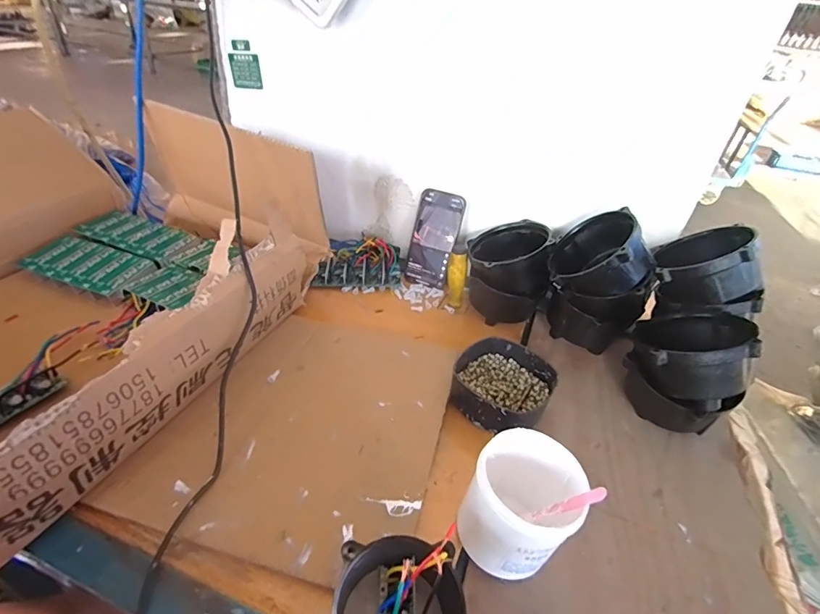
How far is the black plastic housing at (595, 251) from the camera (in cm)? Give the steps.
Edges: (548, 261), (653, 262)
Physical size parallel to the image plane ≈ 14.9 cm
Apparent size = sqrt((653 - 548)^2 + (262 - 261)^2) = 105 px
Focal length ≈ 440 px
Depth = focal length * physical size / apparent size = 440 * 14.9 / 105 = 62.4 cm
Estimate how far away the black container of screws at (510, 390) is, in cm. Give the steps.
Edges: (455, 363), (545, 408)
Physical size parallel to the image plane ≈ 13.1 cm
Apparent size = sqrt((545 - 455)^2 + (408 - 363)^2) = 101 px
Depth = focal length * physical size / apparent size = 440 * 13.1 / 101 = 57.1 cm
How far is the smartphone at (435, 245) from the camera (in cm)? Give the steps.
Edges: (446, 192), (422, 285)
Physical size parallel to the image plane ≈ 16.6 cm
Apparent size = sqrt((446 - 422)^2 + (285 - 192)^2) = 96 px
Depth = focal length * physical size / apparent size = 440 * 16.6 / 96 = 76.1 cm
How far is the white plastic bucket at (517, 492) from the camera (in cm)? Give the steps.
Edges: (570, 451), (468, 556)
Physical size parallel to the image plane ≈ 13.5 cm
Apparent size = sqrt((570 - 468)^2 + (556 - 451)^2) = 146 px
Depth = focal length * physical size / apparent size = 440 * 13.5 / 146 = 40.7 cm
